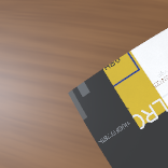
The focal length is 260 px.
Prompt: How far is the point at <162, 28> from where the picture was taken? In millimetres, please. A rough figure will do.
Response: 192 mm.

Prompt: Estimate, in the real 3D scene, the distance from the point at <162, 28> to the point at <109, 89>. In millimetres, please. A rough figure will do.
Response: 68 mm.

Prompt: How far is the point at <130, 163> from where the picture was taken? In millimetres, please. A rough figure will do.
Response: 151 mm.

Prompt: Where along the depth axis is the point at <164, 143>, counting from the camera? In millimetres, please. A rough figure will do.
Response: 146 mm.

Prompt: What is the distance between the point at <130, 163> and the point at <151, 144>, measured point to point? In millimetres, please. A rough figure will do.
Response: 17 mm.

